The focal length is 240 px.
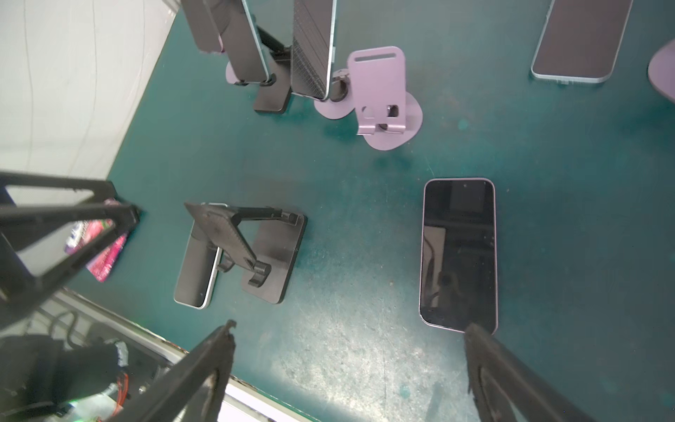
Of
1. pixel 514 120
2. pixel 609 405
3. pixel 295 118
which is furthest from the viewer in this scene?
pixel 295 118

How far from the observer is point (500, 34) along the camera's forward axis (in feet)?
1.012

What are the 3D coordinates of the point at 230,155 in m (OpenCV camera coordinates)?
(-0.210, -0.080, 0.419)

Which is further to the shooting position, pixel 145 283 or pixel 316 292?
pixel 145 283

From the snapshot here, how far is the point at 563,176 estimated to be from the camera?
240 mm

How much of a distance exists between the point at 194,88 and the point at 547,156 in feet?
2.108

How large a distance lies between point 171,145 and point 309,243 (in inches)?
15.68

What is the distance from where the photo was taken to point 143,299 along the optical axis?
15.45 inches

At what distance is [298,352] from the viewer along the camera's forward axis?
28.1 cm

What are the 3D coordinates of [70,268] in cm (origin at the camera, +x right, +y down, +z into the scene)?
(-18.2, 3.9, 15.5)

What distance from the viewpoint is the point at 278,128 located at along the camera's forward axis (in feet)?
1.307

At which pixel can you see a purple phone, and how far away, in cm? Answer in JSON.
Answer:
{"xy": [458, 251], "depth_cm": 24.8}

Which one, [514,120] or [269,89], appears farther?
[269,89]

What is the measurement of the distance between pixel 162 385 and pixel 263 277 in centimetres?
21.5

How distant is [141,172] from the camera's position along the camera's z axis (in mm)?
500

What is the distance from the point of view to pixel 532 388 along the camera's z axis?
6.4 centimetres

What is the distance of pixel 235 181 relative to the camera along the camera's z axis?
1.303 ft

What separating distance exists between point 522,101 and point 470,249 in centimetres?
17.5
